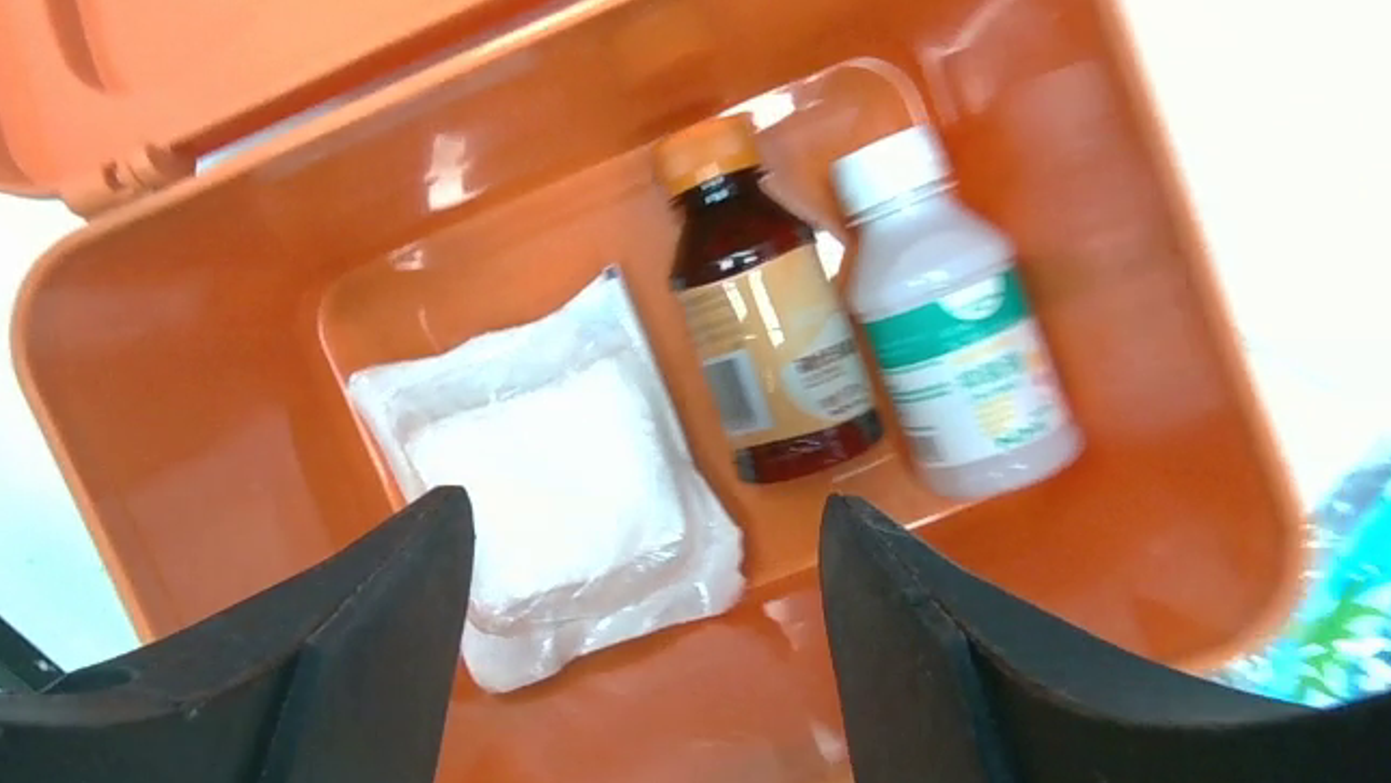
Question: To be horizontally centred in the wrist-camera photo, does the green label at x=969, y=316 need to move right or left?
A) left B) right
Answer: A

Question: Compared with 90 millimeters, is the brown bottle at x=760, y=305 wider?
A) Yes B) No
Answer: B

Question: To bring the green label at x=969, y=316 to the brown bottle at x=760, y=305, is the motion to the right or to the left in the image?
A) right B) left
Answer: B

